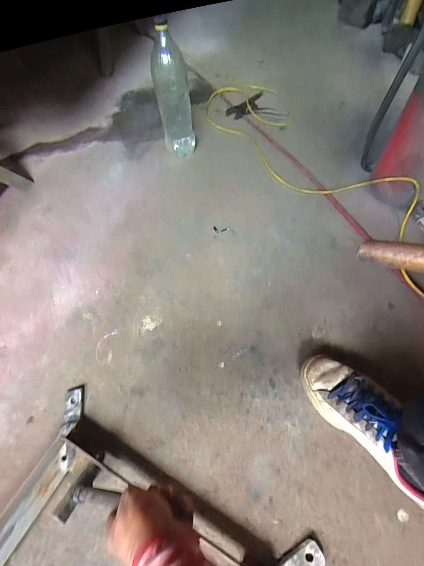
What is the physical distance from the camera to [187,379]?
0.576 meters

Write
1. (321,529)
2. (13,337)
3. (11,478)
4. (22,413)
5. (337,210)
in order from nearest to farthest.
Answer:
(321,529), (11,478), (22,413), (13,337), (337,210)

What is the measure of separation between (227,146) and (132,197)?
37.0 centimetres

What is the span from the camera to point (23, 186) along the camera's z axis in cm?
91.3

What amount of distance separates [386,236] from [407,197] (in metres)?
0.099

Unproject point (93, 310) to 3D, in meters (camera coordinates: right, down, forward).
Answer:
(-0.276, 0.064, 0.675)

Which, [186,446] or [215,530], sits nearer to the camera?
[215,530]

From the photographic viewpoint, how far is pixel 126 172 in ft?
3.097

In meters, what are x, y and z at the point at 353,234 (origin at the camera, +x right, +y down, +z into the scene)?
(0.353, -0.122, 0.727)

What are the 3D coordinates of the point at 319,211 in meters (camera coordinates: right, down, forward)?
(0.278, -0.185, 0.751)

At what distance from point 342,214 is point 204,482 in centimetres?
66.9

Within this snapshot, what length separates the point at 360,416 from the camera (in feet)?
1.492

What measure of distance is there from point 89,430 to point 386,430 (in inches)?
19.30

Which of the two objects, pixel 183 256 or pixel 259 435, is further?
pixel 183 256

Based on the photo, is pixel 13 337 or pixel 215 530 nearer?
pixel 215 530

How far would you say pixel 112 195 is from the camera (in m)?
0.887

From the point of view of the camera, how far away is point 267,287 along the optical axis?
2.159 ft

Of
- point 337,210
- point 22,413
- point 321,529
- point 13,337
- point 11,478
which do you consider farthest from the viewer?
point 337,210

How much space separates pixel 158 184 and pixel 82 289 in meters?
0.389

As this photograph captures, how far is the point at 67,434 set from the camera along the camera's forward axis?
1.692 feet

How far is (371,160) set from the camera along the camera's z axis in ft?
2.574

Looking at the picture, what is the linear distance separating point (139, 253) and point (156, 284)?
0.373ft

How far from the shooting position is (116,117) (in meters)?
1.150
